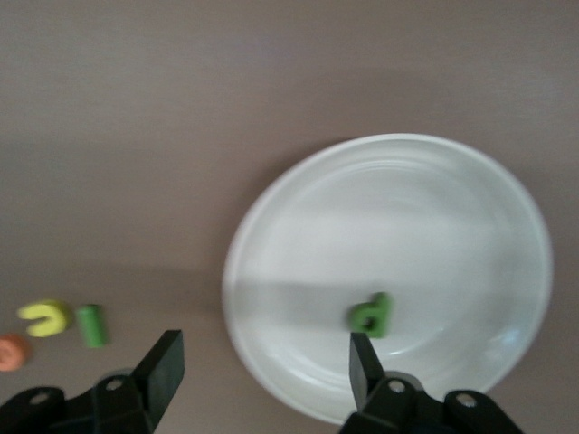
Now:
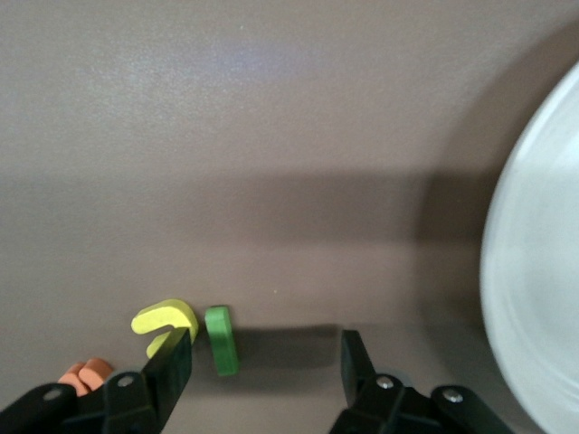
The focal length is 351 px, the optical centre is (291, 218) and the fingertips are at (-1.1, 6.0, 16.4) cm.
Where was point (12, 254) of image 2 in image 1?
out of view
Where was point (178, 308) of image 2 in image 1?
[55, 306]
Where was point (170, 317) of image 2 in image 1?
[49, 311]
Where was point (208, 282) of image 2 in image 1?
[78, 289]
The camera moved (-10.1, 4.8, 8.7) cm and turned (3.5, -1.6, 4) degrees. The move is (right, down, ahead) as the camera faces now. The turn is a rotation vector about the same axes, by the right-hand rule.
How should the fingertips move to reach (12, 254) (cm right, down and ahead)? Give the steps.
In image 1: out of view, so can't triangulate
Depth: about 15.2 cm
Right of the camera: about -12.3 cm
Down from the camera: about 1.6 cm
Offset = (right, down, depth) - fingertips = (-12.3, 1.6, 15.2) - (-1.1, 6.0, 16.4) = (-11.2, -4.4, -1.2) cm
Between the fingers? no
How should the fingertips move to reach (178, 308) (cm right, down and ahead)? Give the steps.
In image 1: (55, 306)
Lens distortion: small
Without the rotation = (55, 306) rotated by (-3.5, 1.6, -4) degrees = (72, 343)
Shift in x = 72 - 178 = -106 px
Pixels from centre = 72 - 291 = -219 px
Depth = (focal length * move right - pixels from centre * move ahead) / shift = (351 * (-10.1) - (-219) * 8.7) / (-106) = (-3545.1 - (-1905.3)) / (-106) = -1639.8 / (-106) = 15.5 cm
Right of the camera = (x - centre x) * depth / focal length = (178 - 291) * 15.5 / 351 = -5.0 cm
Down from the camera = (y - centre y) * depth / focal length = (308 - 218) * 15.5 / 351 = 4.0 cm
Offset = (right, down, depth) - fingertips = (-5.0, 4.0, 15.5) - (-1.1, 6.0, 16.4) = (-3.9, -2.0, -0.9) cm
Between the fingers? no
